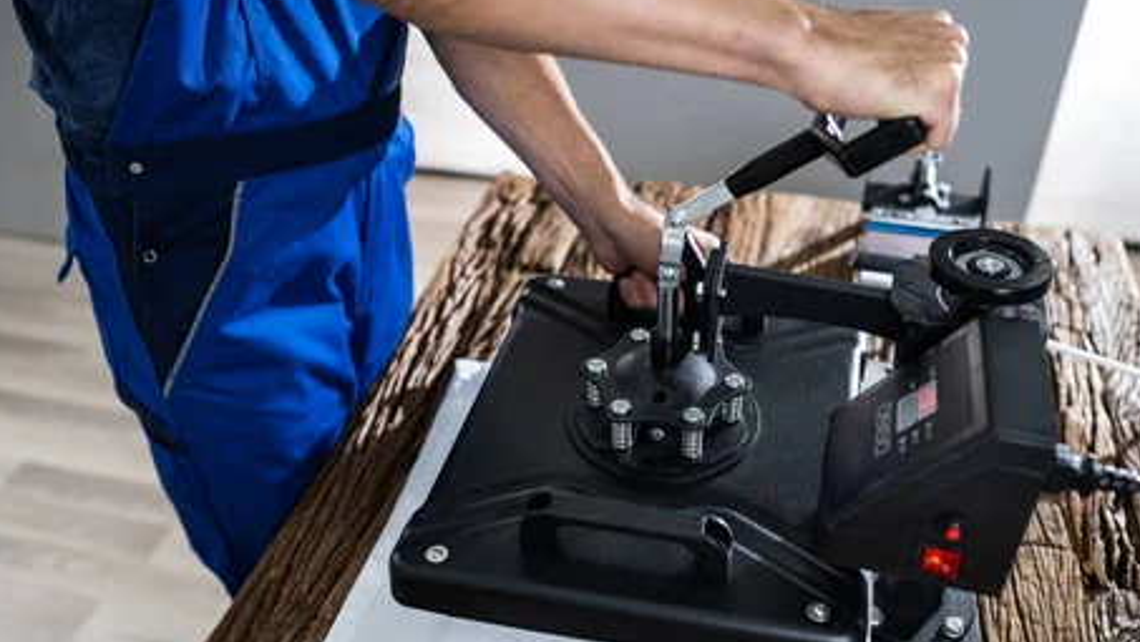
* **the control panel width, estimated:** 0.151 m
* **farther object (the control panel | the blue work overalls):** The blue work overalls
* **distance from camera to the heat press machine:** 1.200 m
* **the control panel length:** 0.215 m
